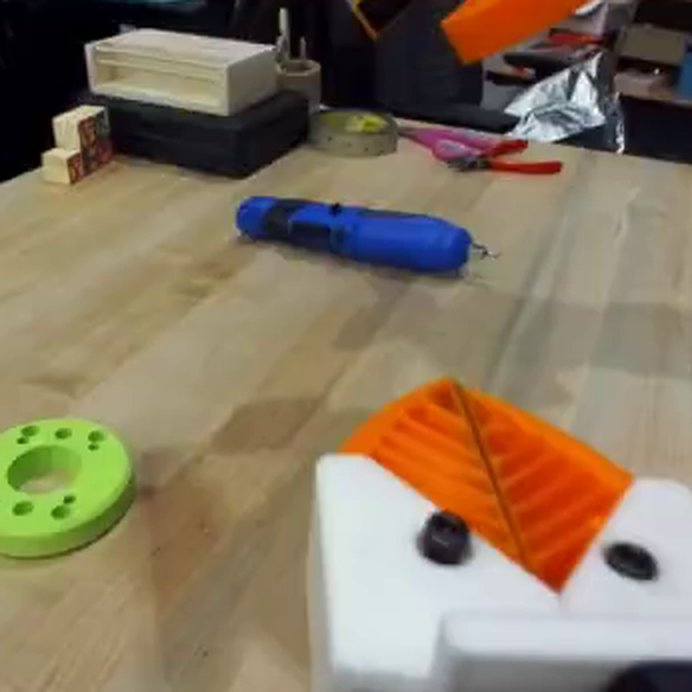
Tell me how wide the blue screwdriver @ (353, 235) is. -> 4.5 centimeters
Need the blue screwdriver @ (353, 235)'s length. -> 20.9 centimeters
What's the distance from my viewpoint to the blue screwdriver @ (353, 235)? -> 60.9 centimeters
